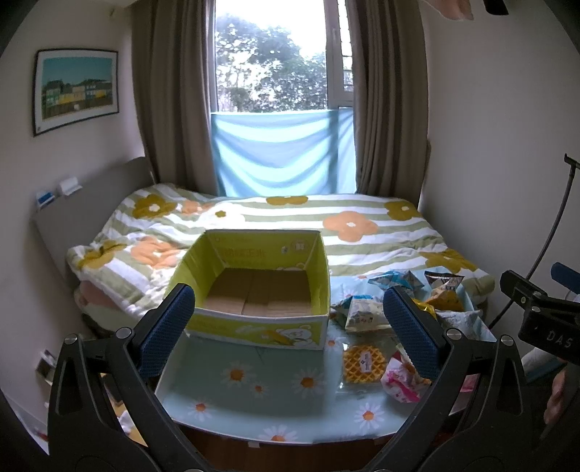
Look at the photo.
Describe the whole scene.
A table with a light blue daisy-print covering stands in front of a bed with striped, floral bedding. An open yellow-green box sits on the table next to a cluster of packets in assorted colours. Behind the bed is a tall window with grey-brown drapes and a light blue cloth over its lower part, and a framed picture hangs on the left wall.
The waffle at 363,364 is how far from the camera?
Maybe 0.32 meters.
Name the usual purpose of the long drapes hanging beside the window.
Blocking light and giving privacy
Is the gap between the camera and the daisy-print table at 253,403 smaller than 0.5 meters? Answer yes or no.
Yes
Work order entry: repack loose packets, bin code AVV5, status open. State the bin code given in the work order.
AVV5
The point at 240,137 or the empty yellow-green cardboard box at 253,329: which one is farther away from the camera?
The point at 240,137 is the more distant one.
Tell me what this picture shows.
A bedroom with a flower-print table holding an open, empty yellow-green box and a pile of packaged items, with a bed and a curtained window behind it.
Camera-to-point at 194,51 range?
It's 1.11 meters away.
